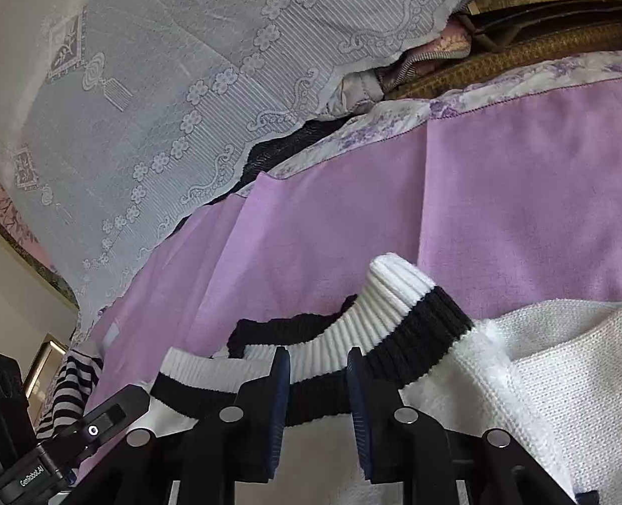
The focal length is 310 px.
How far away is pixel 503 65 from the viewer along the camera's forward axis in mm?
303

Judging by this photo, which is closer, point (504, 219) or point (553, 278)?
point (553, 278)

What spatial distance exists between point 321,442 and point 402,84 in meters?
0.48

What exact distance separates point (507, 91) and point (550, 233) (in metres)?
0.17

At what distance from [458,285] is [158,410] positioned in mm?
272

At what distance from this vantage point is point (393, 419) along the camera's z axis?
0.240 ft

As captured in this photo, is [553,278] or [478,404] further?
[553,278]

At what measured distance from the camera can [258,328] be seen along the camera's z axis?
0.818ft

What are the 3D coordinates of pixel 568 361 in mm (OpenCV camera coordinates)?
(106, 42, 87)

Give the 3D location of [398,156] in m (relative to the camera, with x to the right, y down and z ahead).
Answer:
(0.082, -0.092, 0.274)

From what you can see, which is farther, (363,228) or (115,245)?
(115,245)

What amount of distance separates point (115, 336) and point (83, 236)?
0.43 meters

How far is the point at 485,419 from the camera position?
9.1 centimetres

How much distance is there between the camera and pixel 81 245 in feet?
2.46

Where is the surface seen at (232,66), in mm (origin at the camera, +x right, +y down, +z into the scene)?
(-137, -326, 452)

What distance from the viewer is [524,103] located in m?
0.20

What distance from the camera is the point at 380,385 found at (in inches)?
3.57

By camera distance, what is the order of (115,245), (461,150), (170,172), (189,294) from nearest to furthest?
(461,150) < (189,294) < (170,172) < (115,245)

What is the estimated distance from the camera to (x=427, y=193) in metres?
0.22

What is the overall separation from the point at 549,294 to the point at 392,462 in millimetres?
129

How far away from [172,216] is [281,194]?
1.227 ft

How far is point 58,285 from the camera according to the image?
4.360ft

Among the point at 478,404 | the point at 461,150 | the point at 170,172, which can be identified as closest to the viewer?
the point at 478,404
